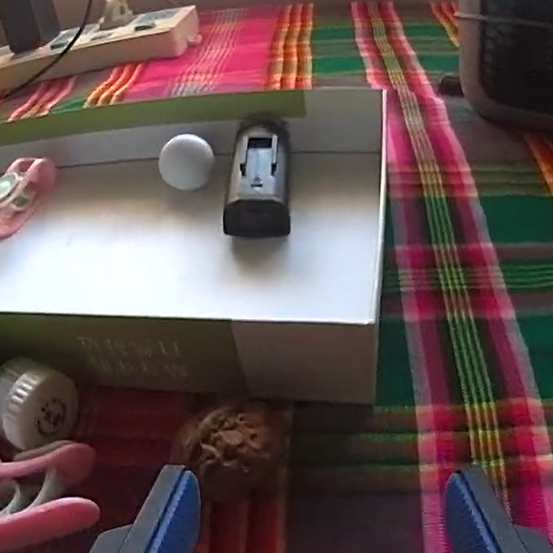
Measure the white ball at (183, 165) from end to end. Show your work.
Real span ≈ 2.6 cm
Edge pixels: (173, 187), (199, 136)
Span in pixels = √((199 − 173)² + (187 − 136)²) = 57 px
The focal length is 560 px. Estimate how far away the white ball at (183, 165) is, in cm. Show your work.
Distance from the camera = focal length × real span ÷ span in pixels = 560 × 2.6 ÷ 57 = 25.5 cm
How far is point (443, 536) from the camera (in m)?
0.136
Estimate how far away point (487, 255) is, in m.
0.207
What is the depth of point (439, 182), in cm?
24.3
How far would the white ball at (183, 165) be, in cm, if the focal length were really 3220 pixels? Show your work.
Distance from the camera = focal length × real span ÷ span in pixels = 3220 × 2.6 ÷ 57 = 146.9 cm
